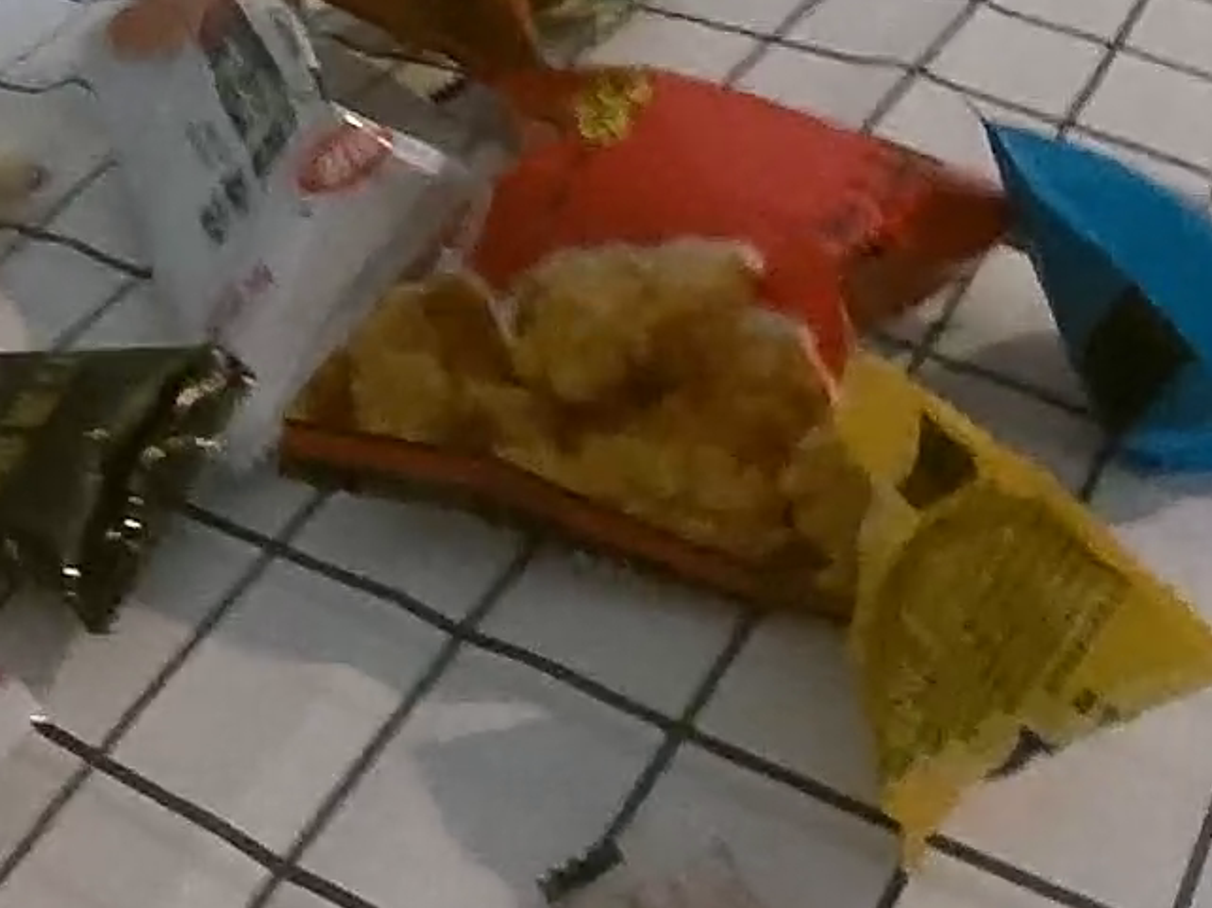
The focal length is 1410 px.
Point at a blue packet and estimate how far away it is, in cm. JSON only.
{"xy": [1201, 344], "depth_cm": 19.4}
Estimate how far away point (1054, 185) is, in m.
0.202
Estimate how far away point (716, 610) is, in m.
0.222
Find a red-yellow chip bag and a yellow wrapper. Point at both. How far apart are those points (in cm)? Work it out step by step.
Red-yellow chip bag: at (625, 361), depth ≈ 19.7 cm
Yellow wrapper: at (1003, 625), depth ≈ 17.4 cm
Difference in the image plane ≈ 6.2 cm
Depth difference = 19.7 - 17.4 = 2.3 cm
Distance = √(difference in the image plane² + depth difference²) = √(6.2² + 2.3²) = 6.6 cm
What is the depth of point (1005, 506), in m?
0.172
